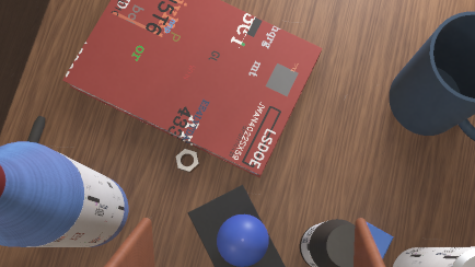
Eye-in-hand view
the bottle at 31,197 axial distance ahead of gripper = 4.8 inches
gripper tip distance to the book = 13.0 inches
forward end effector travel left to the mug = 12.6 inches
